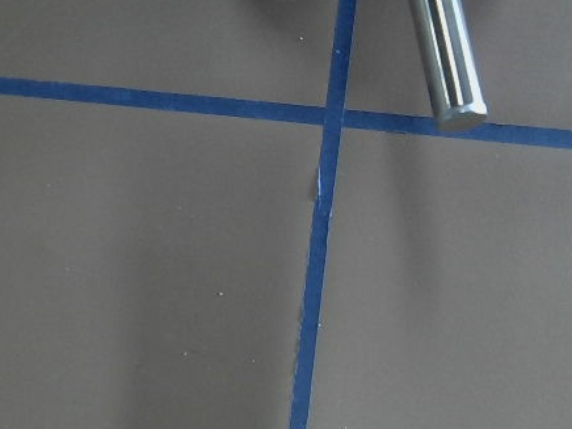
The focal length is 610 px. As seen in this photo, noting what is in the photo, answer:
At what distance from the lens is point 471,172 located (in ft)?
1.06

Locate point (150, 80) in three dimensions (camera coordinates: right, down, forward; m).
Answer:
(-0.076, -0.075, 0.350)

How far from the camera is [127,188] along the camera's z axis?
13.74 inches

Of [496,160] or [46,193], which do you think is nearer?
[496,160]

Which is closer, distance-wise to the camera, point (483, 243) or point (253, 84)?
point (483, 243)

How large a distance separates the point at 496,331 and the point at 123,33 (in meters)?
0.27

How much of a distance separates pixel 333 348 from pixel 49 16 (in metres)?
0.25

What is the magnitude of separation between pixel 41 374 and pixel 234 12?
23.2cm

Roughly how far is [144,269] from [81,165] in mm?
69

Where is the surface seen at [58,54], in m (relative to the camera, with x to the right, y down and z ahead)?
(-0.129, -0.091, 0.358)

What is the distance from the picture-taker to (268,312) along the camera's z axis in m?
0.34

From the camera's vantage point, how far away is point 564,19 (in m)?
0.32

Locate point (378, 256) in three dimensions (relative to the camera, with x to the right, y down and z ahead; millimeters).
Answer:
(51, 23, 328)

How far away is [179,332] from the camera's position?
341 mm

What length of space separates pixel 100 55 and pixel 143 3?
0.04 metres

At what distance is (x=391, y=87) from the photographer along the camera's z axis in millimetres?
332

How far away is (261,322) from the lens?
1.099 ft

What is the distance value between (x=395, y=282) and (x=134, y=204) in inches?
6.01

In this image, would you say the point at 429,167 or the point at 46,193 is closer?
the point at 429,167

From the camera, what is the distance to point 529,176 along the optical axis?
32.0 cm

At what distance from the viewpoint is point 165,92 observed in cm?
34.9
